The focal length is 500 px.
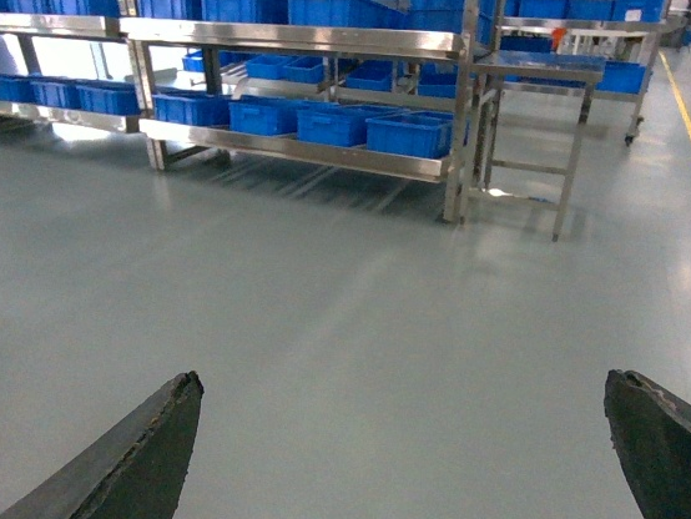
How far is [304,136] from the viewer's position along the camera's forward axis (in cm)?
265.6

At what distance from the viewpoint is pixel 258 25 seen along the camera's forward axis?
2433 millimetres

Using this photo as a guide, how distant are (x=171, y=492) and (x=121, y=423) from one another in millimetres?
17

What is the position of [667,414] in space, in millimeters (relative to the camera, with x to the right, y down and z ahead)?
(55, 26, 82)

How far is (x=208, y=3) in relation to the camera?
100.52 inches

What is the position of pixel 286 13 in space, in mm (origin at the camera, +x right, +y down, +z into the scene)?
(-300, -1254, 2601)

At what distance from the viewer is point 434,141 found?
2.345 m

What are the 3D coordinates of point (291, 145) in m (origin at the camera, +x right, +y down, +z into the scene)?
(-0.281, -0.592, 2.640)

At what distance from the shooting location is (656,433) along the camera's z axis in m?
0.082

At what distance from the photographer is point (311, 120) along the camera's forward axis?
2.604 metres

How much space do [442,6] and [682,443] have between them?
9.063 ft

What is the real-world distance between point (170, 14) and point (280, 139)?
0.886m

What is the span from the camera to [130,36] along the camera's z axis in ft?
9.198

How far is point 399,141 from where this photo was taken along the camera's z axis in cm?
239.6

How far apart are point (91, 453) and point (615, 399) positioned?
0.093m

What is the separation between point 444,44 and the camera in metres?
2.104
